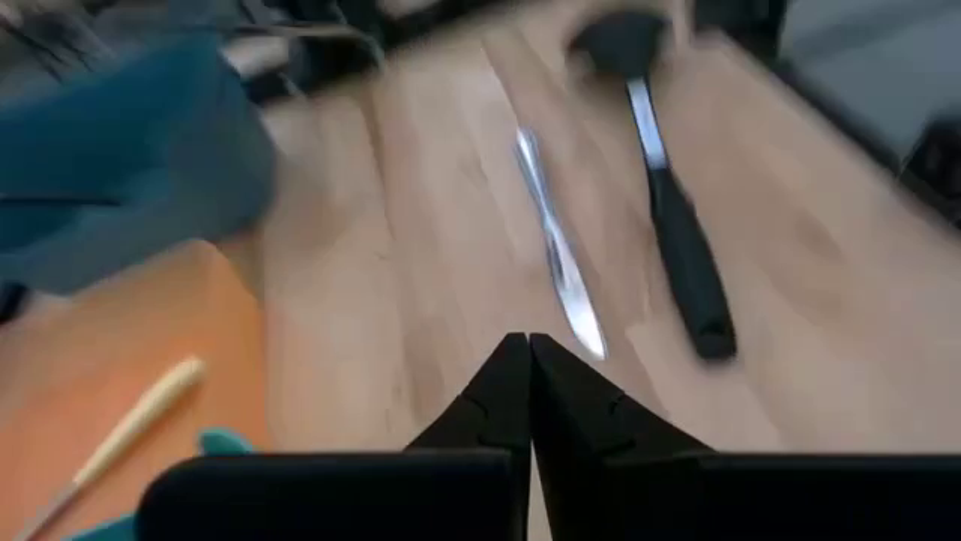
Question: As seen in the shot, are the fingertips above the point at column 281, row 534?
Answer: Yes.

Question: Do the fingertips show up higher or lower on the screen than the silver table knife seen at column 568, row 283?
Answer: In the picture, the fingertips appear lower than the silver table knife seen at column 568, row 283.

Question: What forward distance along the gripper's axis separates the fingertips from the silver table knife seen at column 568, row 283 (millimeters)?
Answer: Along where the gripper points, the separation between its tips and the silver table knife seen at column 568, row 283 is 218 mm.

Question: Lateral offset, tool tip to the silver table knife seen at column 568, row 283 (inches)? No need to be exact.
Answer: The left/right gap between the gripper fingers and the silver table knife seen at column 568, row 283 measures 2 in right.

